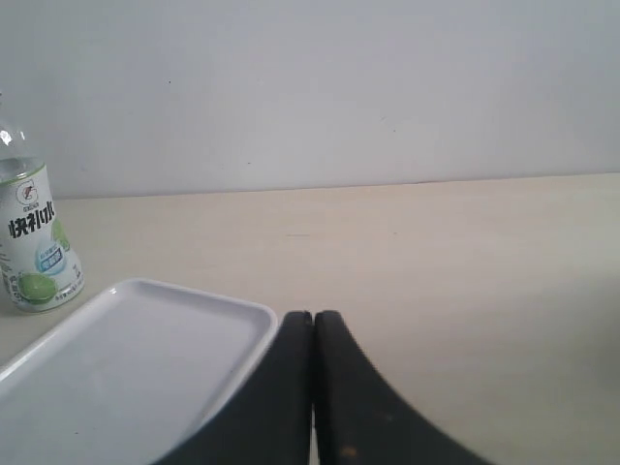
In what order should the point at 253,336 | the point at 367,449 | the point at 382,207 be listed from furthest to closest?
the point at 382,207, the point at 253,336, the point at 367,449

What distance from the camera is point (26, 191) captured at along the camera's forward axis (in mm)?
411

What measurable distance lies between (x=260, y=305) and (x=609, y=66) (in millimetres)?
571

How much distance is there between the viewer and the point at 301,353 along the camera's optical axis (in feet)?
0.31

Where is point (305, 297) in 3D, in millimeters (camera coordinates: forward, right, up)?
(465, -2, -82)

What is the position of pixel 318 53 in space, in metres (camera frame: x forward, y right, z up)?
(0.629, 0.013, 0.210)

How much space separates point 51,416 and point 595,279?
1.674 feet

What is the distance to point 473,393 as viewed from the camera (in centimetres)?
36.4

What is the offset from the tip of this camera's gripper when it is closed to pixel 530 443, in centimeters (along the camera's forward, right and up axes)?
(20.8, 15.0, -12.3)

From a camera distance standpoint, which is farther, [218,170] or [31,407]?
[218,170]

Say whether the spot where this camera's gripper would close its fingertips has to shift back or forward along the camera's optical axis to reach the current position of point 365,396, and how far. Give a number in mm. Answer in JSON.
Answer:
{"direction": "back", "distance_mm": 41}

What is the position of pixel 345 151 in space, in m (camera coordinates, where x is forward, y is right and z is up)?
(0.704, 0.055, 0.091)

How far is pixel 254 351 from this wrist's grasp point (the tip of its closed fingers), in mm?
294

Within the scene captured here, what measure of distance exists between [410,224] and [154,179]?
383 mm

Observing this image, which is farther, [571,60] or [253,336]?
[571,60]

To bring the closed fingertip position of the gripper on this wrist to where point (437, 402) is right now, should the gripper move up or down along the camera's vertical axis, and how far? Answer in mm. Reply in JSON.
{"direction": "down", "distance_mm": 106}

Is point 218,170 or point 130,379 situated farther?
point 218,170

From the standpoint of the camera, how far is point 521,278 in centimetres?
49.9

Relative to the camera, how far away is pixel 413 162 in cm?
71.8

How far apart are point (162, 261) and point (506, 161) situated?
0.52m

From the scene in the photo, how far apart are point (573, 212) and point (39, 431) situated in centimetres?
63.4

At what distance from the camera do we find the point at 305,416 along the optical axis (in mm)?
77

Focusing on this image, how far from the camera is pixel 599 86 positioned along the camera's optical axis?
664 mm

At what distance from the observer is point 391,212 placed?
2.055 feet

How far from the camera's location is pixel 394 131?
690 mm

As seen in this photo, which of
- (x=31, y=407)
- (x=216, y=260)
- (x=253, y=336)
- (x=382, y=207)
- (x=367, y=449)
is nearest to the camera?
(x=367, y=449)

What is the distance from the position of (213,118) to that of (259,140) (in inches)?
2.78
